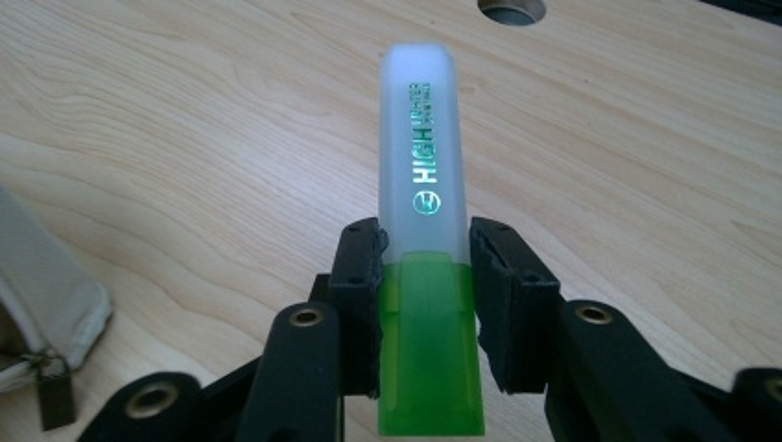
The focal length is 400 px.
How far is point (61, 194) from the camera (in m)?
0.20
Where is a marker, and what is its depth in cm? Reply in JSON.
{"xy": [430, 374], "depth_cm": 8.2}
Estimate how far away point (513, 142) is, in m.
0.23
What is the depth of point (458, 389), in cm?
8.1
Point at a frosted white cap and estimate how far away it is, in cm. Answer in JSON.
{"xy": [421, 181], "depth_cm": 10.9}
